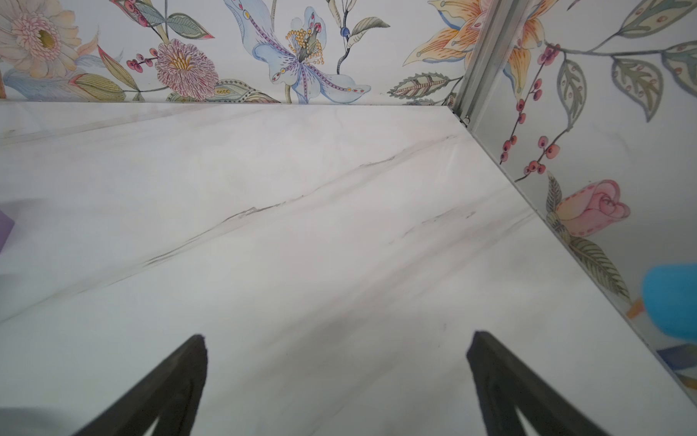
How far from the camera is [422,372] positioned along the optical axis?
17.0 cm

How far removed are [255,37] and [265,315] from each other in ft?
1.225

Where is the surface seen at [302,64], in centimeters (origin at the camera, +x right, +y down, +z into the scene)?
(-7.5, -23.0, 40.1)

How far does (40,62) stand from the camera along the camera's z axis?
339mm

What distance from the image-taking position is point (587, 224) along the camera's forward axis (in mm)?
307

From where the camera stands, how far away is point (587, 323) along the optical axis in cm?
20.6

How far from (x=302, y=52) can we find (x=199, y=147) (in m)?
0.214

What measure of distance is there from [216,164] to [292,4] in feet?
0.795

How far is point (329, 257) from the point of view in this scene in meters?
0.218

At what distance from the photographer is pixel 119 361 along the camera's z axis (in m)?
0.151

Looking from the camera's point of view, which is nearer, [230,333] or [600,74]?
[230,333]

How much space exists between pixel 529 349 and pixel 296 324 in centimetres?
16.0

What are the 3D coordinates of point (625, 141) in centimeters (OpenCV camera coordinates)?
(27.3, -7.1, 27.0)

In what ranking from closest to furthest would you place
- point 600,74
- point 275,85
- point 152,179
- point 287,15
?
point 152,179 → point 600,74 → point 287,15 → point 275,85

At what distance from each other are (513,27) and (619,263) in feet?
1.054

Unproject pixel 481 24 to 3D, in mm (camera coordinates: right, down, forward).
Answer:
(205, -281, 403)

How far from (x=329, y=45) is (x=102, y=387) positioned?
17.12 inches

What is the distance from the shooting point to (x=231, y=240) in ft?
0.715

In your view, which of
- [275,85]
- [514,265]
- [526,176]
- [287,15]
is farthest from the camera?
[275,85]

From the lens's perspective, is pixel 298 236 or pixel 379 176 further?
pixel 379 176

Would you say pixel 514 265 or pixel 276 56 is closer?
pixel 514 265

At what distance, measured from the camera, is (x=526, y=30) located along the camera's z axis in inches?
14.69

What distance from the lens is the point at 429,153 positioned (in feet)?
1.112
